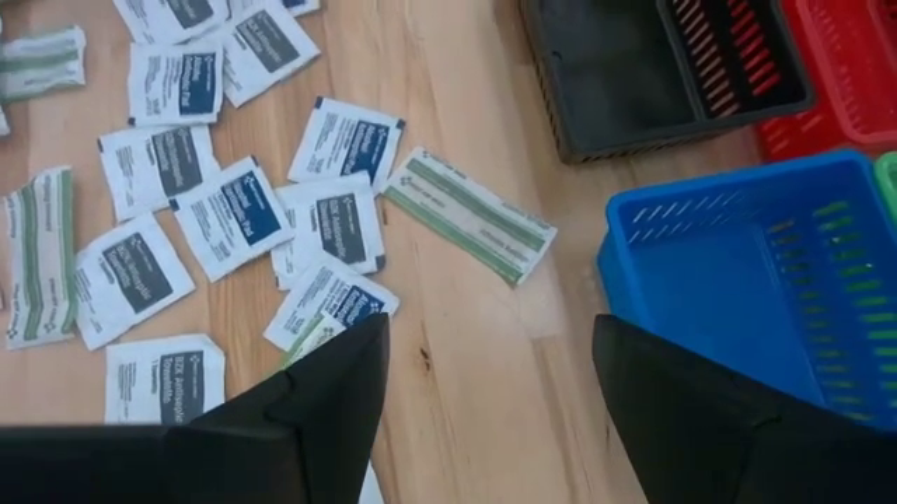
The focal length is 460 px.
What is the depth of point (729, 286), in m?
0.230
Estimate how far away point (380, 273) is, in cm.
23.0
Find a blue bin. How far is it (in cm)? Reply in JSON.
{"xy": [749, 252], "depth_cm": 23.4}
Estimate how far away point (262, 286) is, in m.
0.227
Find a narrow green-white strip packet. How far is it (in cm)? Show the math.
Position in the image: (38, 203)
Endpoints: (39, 176), (42, 344)
Span in the image = sqrt((42 - 39)^2 + (344 - 176)^2) = 168 px
Physical span ≈ 8.7 cm
Depth = focal length * physical span / span in the image = 460 * 8.7 / 168 = 23.8 cm
